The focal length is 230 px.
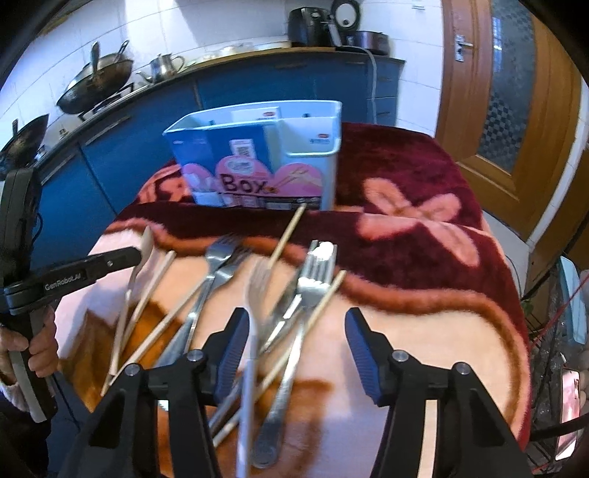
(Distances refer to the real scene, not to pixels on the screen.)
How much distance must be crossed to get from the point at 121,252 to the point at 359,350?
0.666 ft

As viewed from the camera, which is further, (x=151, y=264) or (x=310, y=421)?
(x=151, y=264)

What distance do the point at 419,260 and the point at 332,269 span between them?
8.4 centimetres

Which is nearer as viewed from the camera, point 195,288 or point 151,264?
point 195,288

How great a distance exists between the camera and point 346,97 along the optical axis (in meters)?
0.865

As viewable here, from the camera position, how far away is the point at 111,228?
283 mm

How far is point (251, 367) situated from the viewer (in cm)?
13.6

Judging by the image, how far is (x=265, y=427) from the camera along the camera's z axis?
113 millimetres

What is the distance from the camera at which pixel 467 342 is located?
0.130 m

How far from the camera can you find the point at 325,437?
0.107 meters

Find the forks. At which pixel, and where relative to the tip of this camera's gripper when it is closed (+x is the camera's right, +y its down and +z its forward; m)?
[309,290], offset (0.010, -0.009, 0.049)

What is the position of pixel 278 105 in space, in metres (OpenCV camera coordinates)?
(-0.018, -0.164, 0.208)

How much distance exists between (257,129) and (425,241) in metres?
0.190

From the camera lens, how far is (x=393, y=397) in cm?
6.0

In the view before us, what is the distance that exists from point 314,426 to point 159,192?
16.02 inches

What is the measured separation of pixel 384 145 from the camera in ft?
1.146

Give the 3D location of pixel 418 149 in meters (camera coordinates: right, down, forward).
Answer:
(0.226, -0.195, 0.336)

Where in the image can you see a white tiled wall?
(206,26)

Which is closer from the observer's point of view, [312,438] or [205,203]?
[312,438]
